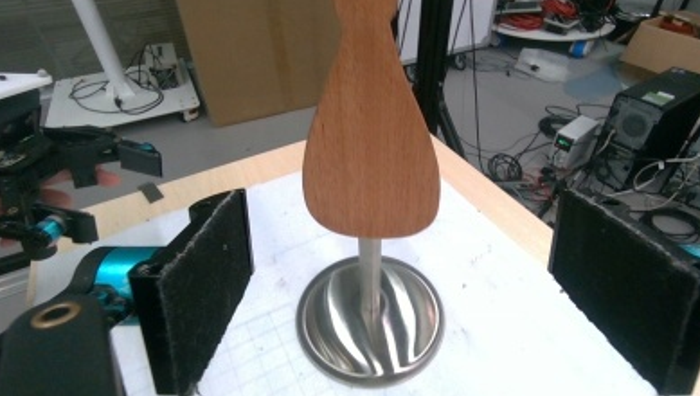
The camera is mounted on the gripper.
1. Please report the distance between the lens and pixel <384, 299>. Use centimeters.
40.2
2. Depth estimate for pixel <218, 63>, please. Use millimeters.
1764
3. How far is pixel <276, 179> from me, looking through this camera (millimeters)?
569
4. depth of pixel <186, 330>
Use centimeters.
7.0
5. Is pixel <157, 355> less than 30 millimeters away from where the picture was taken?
nope
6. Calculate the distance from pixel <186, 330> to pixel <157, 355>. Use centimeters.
0.6
